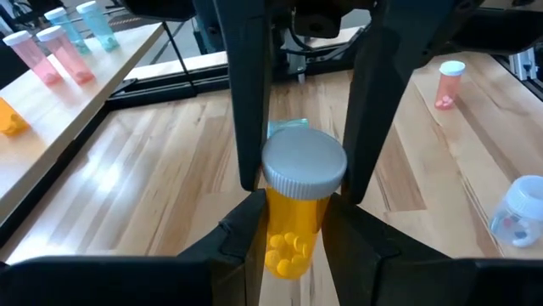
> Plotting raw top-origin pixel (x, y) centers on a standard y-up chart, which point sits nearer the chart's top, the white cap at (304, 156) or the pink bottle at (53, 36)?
The white cap.
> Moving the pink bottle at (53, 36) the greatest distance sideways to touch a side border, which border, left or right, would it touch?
Right.
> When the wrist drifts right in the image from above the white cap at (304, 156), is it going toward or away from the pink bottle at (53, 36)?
Away from.
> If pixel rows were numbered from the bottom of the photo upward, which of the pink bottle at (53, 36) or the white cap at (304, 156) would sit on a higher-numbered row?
The pink bottle.
